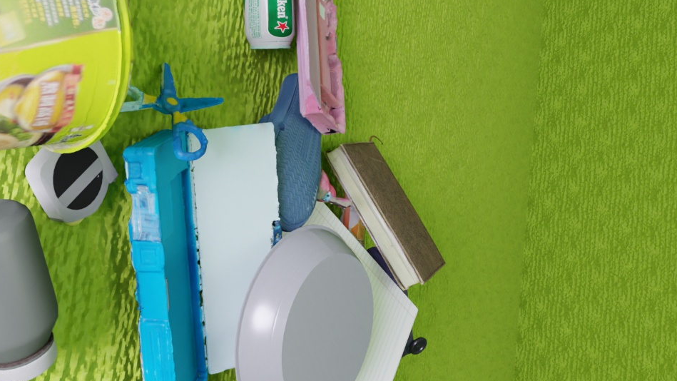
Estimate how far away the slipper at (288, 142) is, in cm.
72.9
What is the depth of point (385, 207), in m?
0.907
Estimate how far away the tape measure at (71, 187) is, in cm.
48.8
